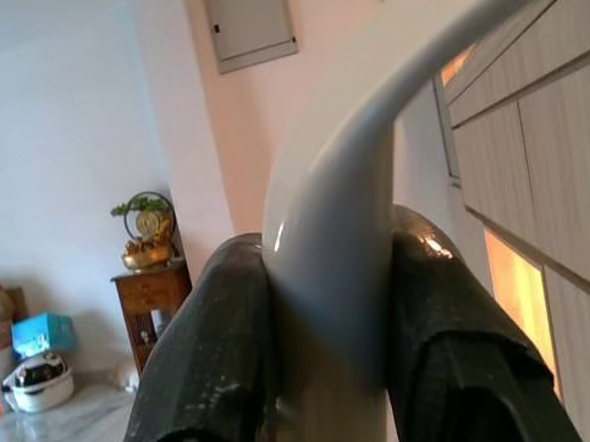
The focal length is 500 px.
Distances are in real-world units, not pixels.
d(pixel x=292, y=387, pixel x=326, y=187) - 3.4 centimetres
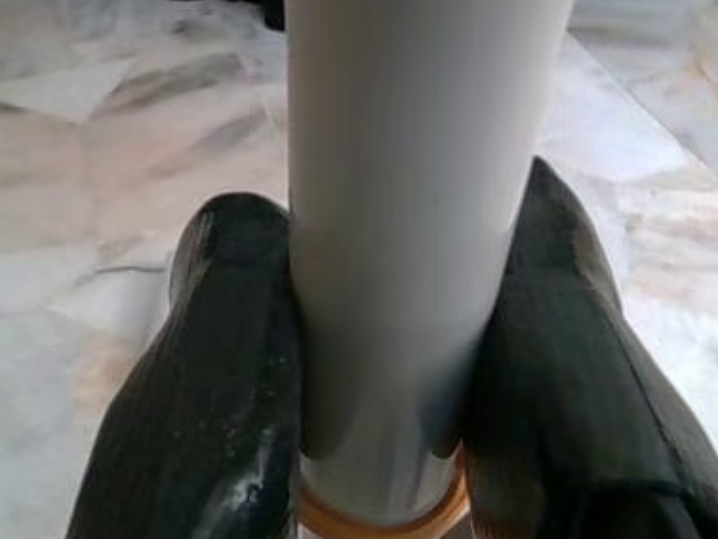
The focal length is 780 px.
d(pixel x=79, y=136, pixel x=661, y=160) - 90.0 centimetres
